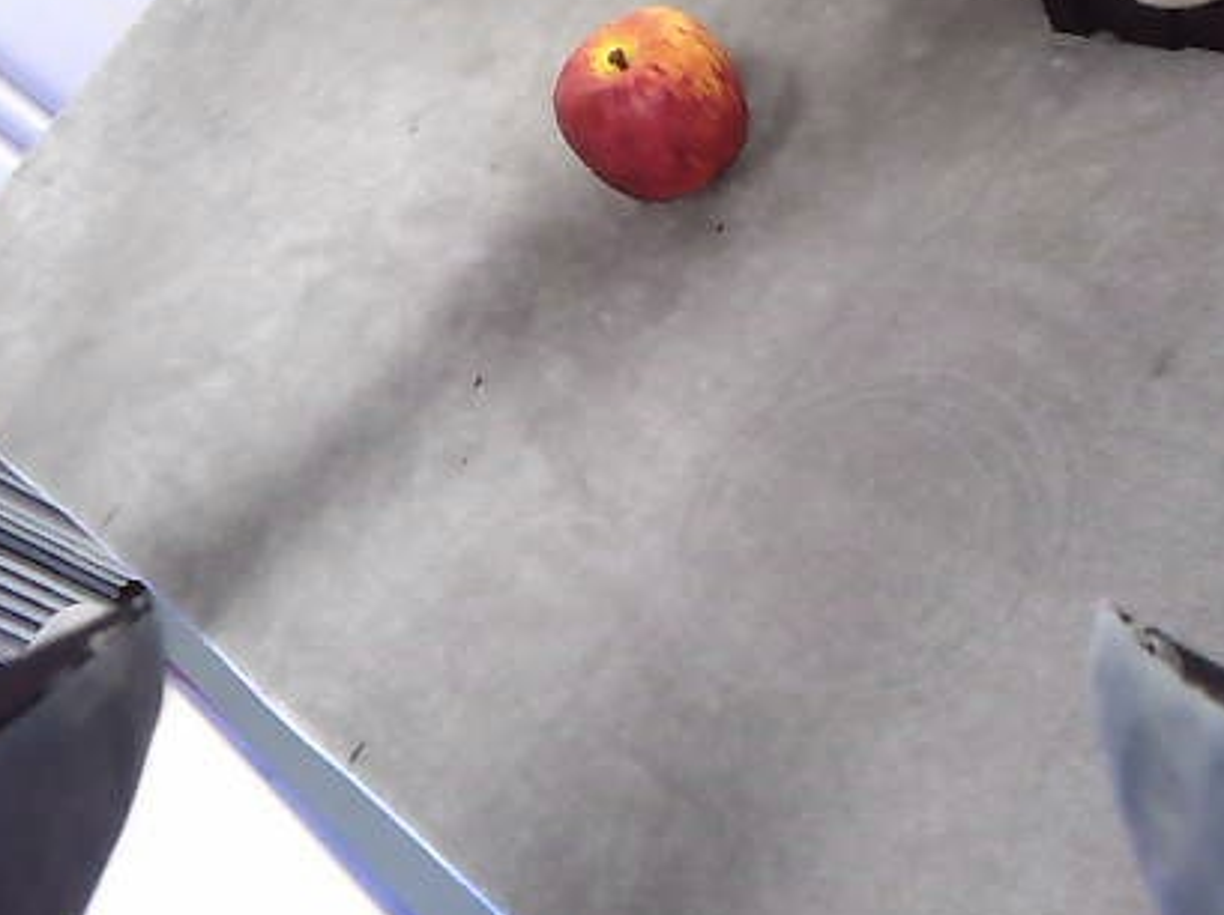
How wide does the apple at (650, 106) measure in cm? -> My estimate is 7.0 centimeters.
Range to the apple at (650, 106) in cm? -> Roughly 51.6 centimeters from the viewpoint.
